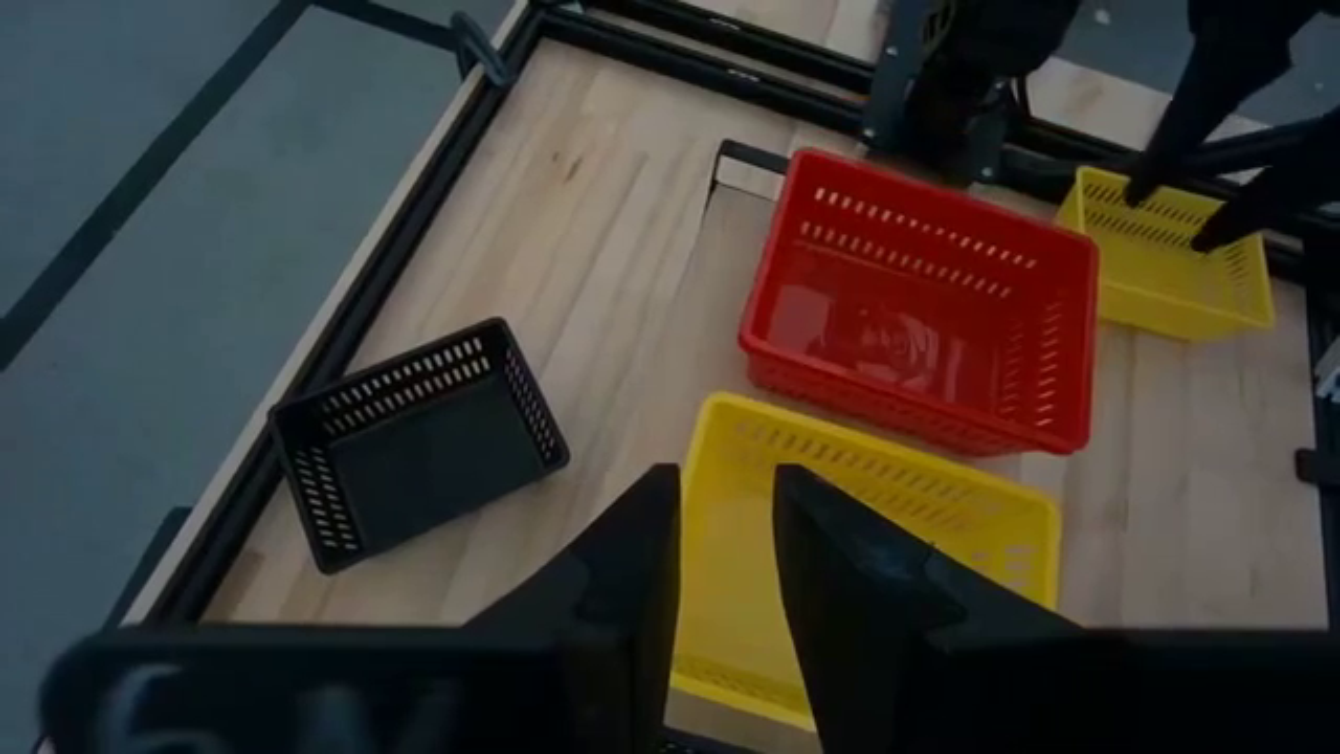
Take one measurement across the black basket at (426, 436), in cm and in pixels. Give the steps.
Actual size ≈ 11.0 cm
Opposite edges: (383, 364), (448, 521)
Apparent size = √((448 - 383)² + (521 - 364)²) = 170 px
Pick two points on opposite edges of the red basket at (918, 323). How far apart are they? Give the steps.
Actual size ≈ 12.0 cm
Opposite edges: (898, 429), (971, 200)
Apparent size = √((971 - 898)² + (429 - 200)²) = 240 px
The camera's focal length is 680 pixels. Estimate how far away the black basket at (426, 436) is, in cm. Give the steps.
Depth = focal length × actual size / apparent size = 680 × 11.0 / 170 = 44.0 cm
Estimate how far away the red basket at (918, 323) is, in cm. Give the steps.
Depth = focal length × actual size / apparent size = 680 × 12.0 / 240 = 34.0 cm
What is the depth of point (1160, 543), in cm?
49.2
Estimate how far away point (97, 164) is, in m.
1.46
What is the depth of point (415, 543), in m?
0.44
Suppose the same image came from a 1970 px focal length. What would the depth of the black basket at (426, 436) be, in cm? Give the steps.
Depth = focal length × actual size / apparent size = 1970 × 11.0 / 170 = 127.5 cm
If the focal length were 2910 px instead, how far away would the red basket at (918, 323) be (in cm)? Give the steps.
Depth = focal length × actual size / apparent size = 2910 × 12.0 / 240 = 145.5 cm
